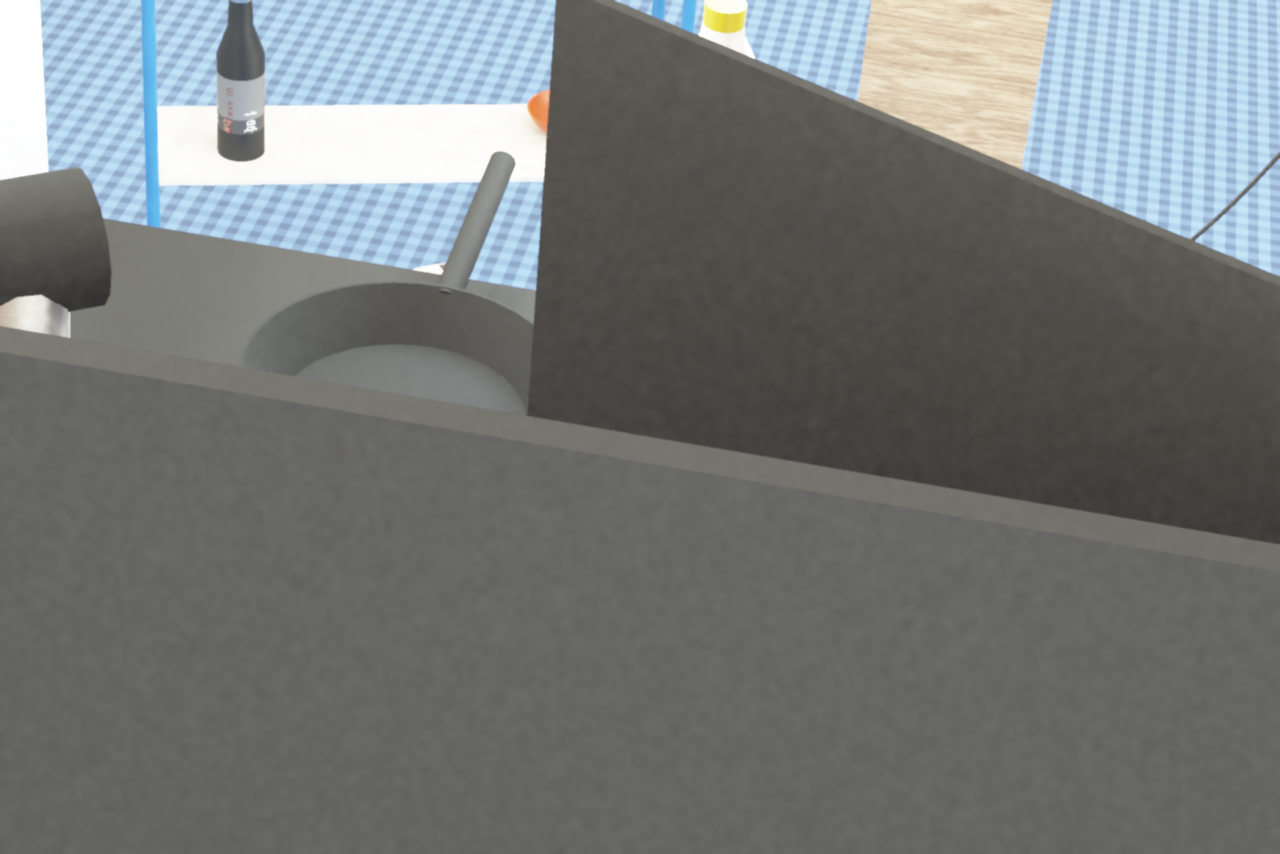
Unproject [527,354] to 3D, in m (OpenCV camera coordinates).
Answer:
(-0.085, -0.055, 2.089)

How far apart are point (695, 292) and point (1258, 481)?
34.9cm

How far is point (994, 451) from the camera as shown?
1.488m

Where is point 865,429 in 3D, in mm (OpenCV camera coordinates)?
(126, 1, 1538)

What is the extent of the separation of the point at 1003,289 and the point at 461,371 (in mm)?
744

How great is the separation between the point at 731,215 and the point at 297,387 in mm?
359

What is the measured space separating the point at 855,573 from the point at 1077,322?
0.815 ft

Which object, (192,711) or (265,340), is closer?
(192,711)

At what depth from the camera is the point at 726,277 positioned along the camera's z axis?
1.552m

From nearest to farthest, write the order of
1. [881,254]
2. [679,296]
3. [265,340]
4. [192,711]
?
[192,711] < [881,254] < [679,296] < [265,340]

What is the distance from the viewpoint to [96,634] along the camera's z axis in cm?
134.4

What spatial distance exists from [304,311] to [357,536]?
835mm

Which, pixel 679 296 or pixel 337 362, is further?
pixel 337 362

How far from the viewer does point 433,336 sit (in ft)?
6.981

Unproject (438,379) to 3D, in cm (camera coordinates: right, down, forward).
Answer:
(-15.3, -3.6, 209.4)

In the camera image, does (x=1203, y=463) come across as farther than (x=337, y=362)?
No

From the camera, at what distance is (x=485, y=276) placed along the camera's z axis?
12.681 feet

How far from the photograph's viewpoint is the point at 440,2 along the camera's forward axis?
4535mm

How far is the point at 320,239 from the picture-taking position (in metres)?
3.910

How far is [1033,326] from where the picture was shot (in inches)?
56.49

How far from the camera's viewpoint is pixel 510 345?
6.898 ft

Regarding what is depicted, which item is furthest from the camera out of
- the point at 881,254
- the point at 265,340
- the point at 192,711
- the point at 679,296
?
the point at 265,340

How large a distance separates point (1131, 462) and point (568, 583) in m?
0.335
